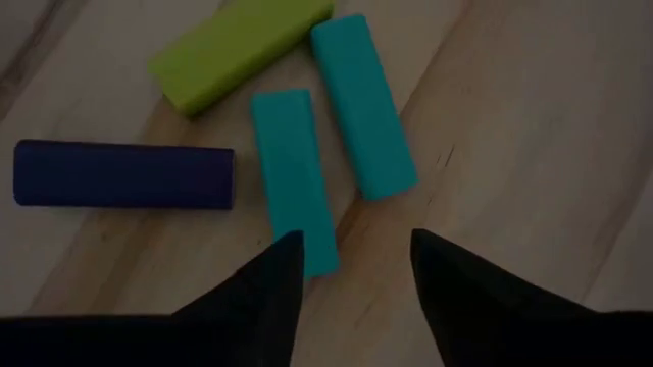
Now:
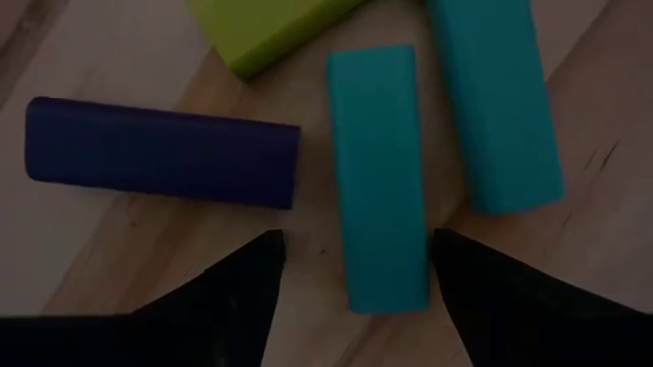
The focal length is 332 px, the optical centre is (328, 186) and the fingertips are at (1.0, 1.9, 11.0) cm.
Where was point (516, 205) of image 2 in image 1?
[387, 191]
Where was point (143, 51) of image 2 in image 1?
[107, 99]
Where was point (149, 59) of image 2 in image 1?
[112, 105]
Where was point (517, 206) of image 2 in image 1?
[388, 192]
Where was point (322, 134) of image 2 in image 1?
[250, 153]
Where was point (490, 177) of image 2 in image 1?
[368, 175]
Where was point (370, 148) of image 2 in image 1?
[282, 160]
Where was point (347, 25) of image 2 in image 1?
[262, 76]
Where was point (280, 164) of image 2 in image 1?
[220, 177]
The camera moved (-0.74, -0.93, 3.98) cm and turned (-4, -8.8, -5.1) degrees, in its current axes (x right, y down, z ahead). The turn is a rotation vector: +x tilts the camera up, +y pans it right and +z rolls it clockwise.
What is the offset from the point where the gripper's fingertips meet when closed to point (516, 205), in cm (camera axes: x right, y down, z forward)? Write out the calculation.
In image 1: (387, 191)
Lens distortion: small
With the camera's turn undone = (387, 191) rotated by (4, 8.8, 5.1) degrees = (442, 175)
Shift in x = 442 - 516 = -74 px
Pixels from centre = 442 - 328 = 114 px
Depth = (focal length * move right - pixels from centre * move ahead) / shift = (332 * (-0.74) - 114 * 3.98) / (-74) = (-245.68 - 453.72) / (-74) = -699.4 / (-74) = 9.5 cm
Right of the camera = (x - centre x) * depth / focal length = (516 - 328) * 9.5 / 332 = 5.4 cm
Down from the camera = (y - centre y) * depth / focal length = (205 - 186) * 9.5 / 332 = 0.5 cm
From the fingertips = (right, down, depth) - fingertips = (5.4, 0.5, 9.5) - (1.0, 1.9, 11.0) = (4.4, -1.4, -1.5) cm
Would the fingertips close on that exact spot? maybe
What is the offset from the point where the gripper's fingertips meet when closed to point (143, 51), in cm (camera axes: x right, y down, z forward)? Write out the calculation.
In image 1: (107, 99)
Lens distortion: small
With the camera's turn undone = (107, 99) rotated by (4, 8.8, 5.1) degrees = (179, 66)
Shift in x = 179 - 143 = 36 px
Pixels from centre = 179 - 328 = -149 px
Depth = (focal length * move right - pixels from centre * move ahead) / shift = (332 * (-0.74) - (-149) * 3.98) / 36 = (-245.68 - (-593.02)) / 36 = 347.34 / 36 = 9.6 cm
Right of the camera ~ -5.5 cm
Down from the camera ~ -4.0 cm
From the fingertips = (right, down, depth) - fingertips = (-5.5, -4.0, 9.6) - (1.0, 1.9, 11.0) = (-6.5, -5.9, -1.4) cm
Would the fingertips close on that exact spot? no
